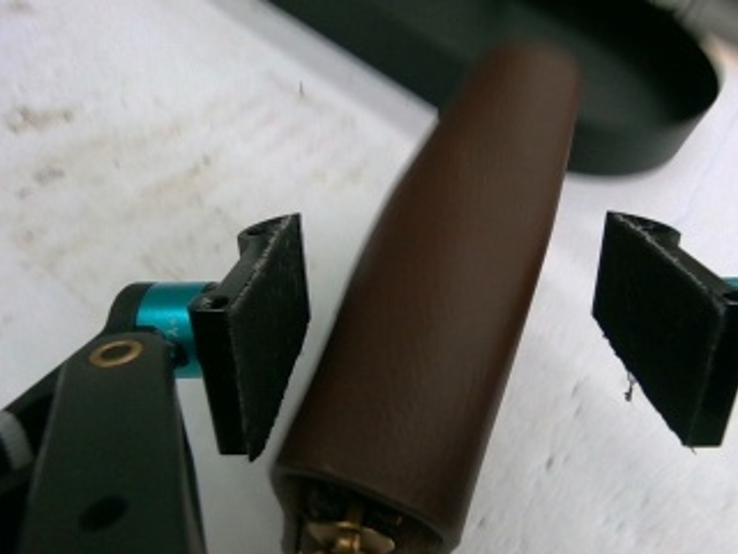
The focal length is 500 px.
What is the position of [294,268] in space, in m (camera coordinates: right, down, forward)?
(-0.015, -0.002, 0.103)

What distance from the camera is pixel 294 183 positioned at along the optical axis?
0.19m

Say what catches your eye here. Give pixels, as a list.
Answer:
- brown case [443, 324]

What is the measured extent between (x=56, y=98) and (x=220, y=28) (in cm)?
8.1

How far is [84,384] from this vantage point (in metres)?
0.07

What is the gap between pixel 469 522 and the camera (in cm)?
13.2

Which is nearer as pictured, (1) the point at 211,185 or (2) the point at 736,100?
(1) the point at 211,185

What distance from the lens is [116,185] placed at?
0.598 ft

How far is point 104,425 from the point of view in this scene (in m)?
0.06

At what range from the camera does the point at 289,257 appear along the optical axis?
10.1 centimetres

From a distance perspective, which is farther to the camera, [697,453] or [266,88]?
[266,88]

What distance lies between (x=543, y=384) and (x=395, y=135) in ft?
0.40

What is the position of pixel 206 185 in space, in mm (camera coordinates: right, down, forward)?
(-59, -33, 188)

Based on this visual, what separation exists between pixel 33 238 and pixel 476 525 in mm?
159

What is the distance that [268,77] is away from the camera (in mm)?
229

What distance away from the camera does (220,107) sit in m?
0.21

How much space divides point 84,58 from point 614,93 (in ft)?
0.84
